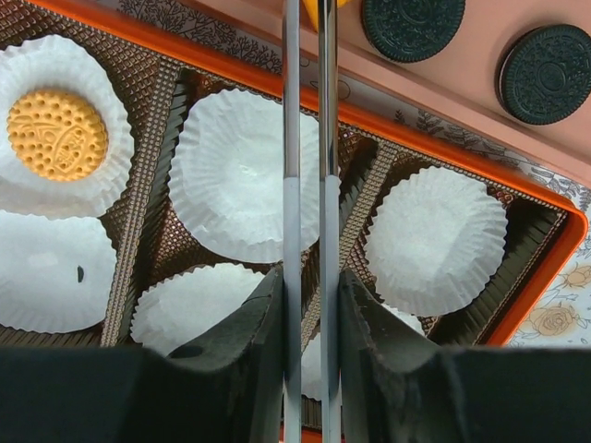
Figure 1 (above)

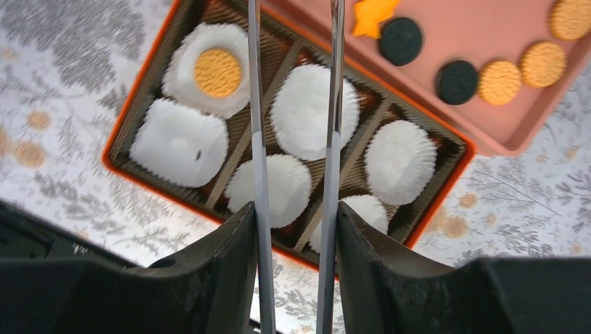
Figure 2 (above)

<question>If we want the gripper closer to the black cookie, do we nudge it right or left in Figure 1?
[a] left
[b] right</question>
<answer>b</answer>
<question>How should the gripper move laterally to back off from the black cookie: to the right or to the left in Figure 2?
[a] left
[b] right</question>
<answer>a</answer>
